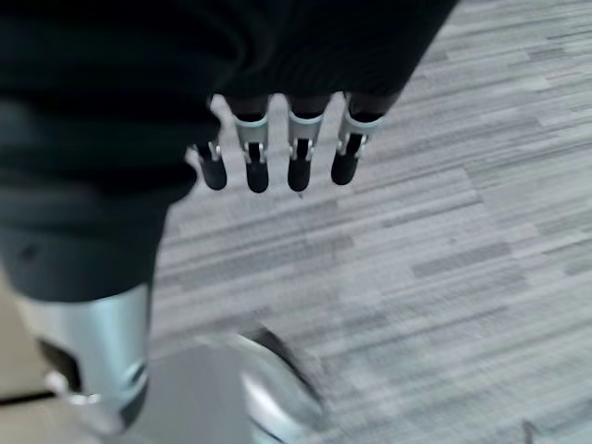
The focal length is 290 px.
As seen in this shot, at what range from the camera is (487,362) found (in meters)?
0.513

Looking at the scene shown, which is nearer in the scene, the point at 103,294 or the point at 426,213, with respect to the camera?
the point at 103,294

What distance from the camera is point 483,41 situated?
755 mm

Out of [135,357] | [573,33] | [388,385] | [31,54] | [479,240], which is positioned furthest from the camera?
[573,33]

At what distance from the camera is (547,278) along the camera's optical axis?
557 millimetres

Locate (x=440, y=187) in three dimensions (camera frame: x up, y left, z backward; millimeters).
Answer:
(104, -337, -622)

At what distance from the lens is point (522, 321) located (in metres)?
0.534

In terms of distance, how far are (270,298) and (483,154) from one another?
56.0cm

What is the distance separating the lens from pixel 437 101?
694mm

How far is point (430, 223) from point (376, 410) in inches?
14.35

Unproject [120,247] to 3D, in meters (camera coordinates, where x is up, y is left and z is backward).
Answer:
(-0.002, 0.034, -0.062)

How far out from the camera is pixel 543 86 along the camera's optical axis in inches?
27.63

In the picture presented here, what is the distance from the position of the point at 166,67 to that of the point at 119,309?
50mm

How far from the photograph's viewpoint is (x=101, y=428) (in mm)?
75

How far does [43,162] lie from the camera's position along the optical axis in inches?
2.05

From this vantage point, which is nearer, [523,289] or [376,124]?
[376,124]

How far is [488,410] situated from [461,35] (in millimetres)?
870

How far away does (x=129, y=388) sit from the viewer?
72 mm

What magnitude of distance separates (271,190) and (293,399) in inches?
17.25

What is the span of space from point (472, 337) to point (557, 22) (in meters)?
0.905

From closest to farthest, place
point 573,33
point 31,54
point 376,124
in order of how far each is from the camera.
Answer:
point 31,54 < point 376,124 < point 573,33

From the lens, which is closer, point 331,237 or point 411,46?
point 411,46

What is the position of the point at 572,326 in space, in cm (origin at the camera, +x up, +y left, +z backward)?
(-16.6, -53.0, -52.8)
